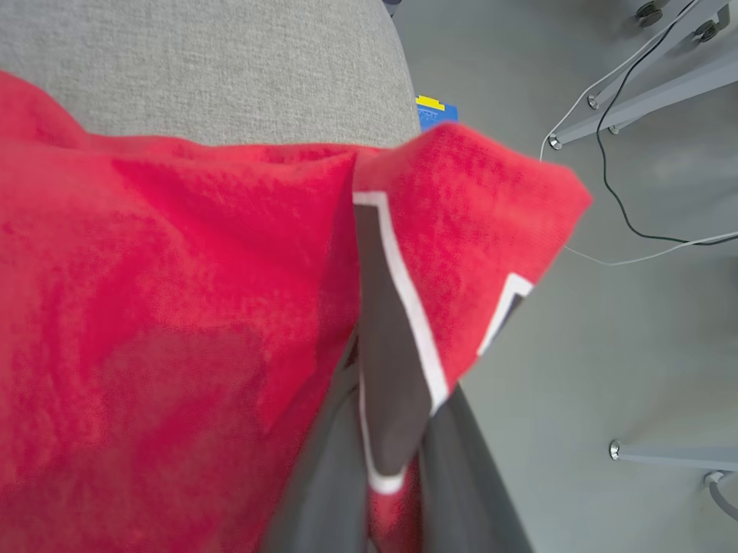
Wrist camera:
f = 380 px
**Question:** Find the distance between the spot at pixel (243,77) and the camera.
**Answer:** The camera is 18.6 centimetres from the spot at pixel (243,77).

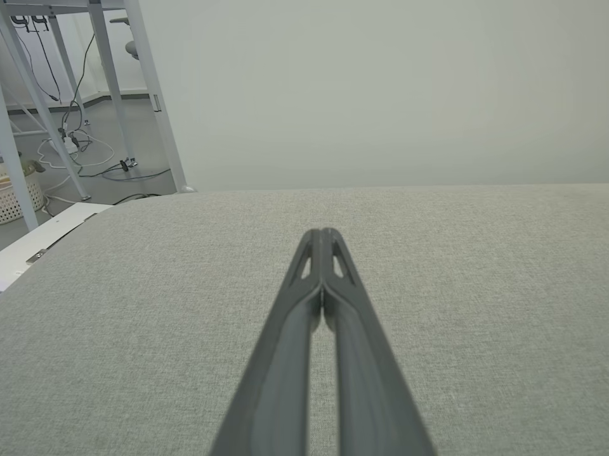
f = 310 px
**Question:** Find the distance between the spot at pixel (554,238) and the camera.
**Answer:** The camera is 32.6 centimetres from the spot at pixel (554,238).

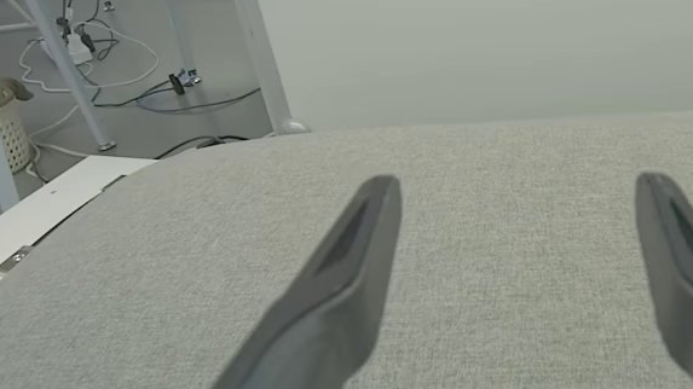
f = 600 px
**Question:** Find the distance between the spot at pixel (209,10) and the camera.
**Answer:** The camera is 237.3 centimetres from the spot at pixel (209,10).

